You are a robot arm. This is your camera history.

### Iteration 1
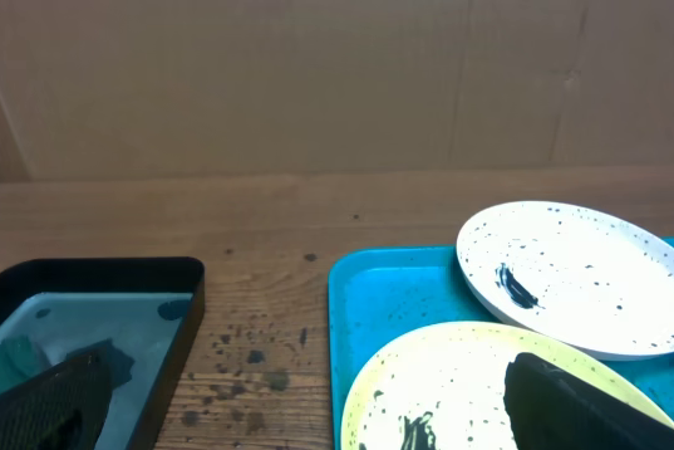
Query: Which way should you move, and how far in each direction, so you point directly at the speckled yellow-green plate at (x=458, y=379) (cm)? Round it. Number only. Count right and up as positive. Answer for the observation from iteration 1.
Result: [10, -15]
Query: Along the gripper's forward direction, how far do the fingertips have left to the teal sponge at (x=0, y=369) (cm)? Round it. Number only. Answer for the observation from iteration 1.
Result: 15

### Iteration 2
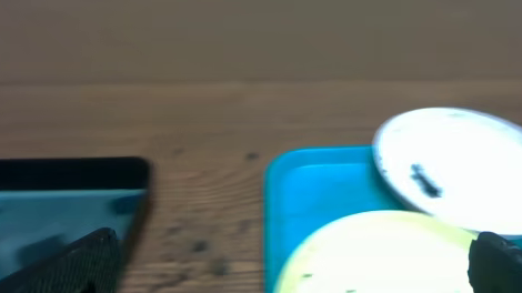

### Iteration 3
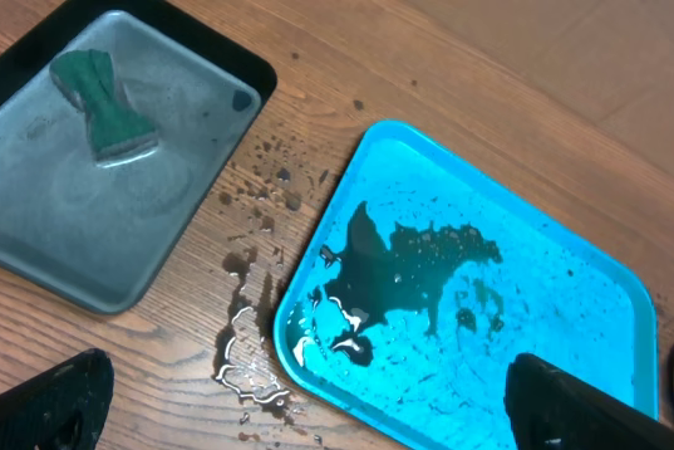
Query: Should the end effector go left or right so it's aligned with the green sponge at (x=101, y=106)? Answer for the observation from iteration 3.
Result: left
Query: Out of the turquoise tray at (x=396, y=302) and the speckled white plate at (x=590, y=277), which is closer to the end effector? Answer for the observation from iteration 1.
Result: turquoise tray
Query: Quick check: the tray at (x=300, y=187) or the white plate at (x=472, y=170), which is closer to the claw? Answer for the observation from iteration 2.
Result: tray
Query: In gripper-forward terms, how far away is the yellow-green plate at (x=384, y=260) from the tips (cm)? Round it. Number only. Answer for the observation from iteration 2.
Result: 14
